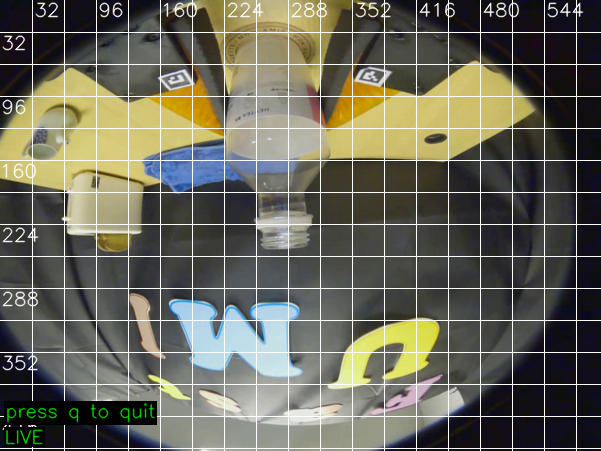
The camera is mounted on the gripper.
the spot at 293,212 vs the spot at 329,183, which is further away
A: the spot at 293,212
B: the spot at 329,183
B
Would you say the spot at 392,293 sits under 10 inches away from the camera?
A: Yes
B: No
B
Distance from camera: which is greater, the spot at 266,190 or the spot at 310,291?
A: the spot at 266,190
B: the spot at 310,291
B
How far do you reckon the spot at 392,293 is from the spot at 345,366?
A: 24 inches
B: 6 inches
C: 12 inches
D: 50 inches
C
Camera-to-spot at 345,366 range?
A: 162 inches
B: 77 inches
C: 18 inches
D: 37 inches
C
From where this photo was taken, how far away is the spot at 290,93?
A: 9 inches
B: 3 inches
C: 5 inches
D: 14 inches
B
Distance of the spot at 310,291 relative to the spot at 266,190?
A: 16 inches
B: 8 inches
A
